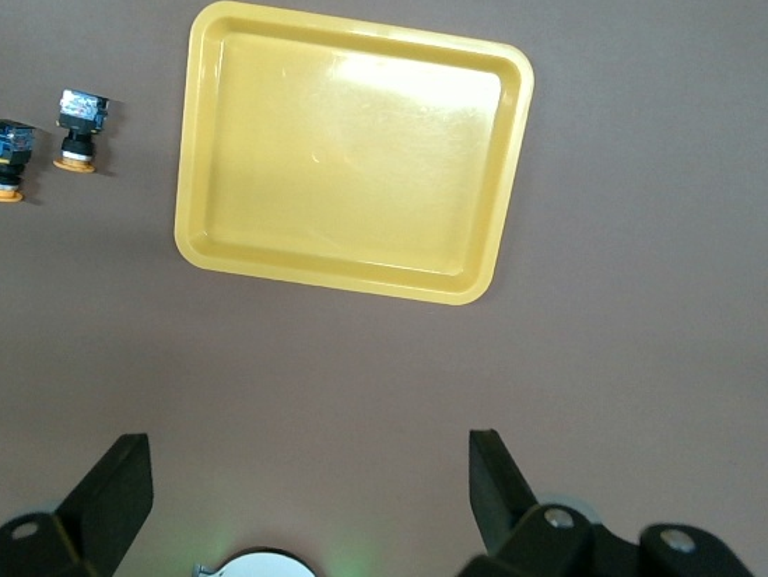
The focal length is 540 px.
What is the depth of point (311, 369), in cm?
61.4
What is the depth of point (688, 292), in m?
0.58
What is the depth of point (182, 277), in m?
0.59
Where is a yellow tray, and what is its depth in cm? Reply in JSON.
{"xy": [330, 273], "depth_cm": 56.5}
